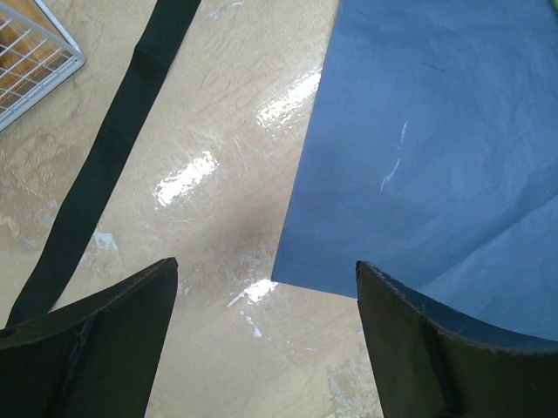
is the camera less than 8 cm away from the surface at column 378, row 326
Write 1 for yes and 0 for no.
0
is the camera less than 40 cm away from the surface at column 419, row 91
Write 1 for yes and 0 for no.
1
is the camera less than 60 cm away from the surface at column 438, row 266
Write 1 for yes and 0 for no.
1
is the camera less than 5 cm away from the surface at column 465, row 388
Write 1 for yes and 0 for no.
0
